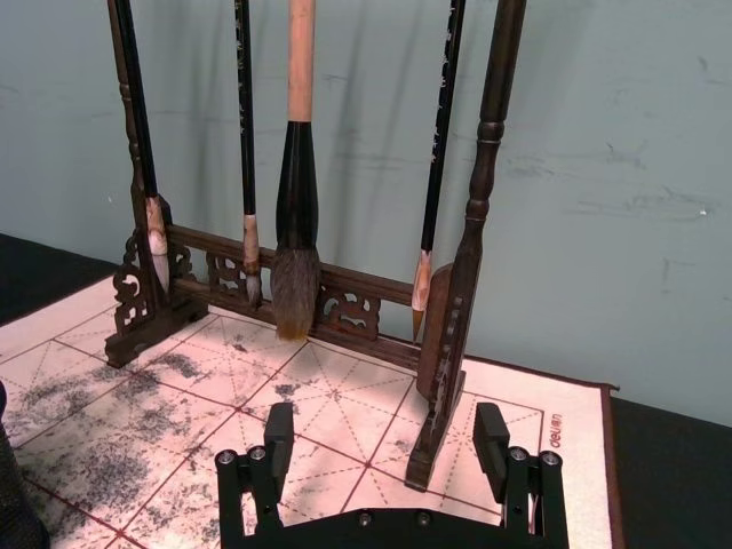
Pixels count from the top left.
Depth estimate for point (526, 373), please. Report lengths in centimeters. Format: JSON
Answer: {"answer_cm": 36.7}
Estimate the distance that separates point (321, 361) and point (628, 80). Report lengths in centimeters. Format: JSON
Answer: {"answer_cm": 29.6}
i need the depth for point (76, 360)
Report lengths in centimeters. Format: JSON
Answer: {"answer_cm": 35.6}
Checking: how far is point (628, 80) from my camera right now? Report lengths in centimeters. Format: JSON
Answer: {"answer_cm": 28.6}
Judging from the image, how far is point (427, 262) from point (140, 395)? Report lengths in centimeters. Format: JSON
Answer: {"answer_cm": 23.0}
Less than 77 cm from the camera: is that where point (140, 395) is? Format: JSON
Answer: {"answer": true}
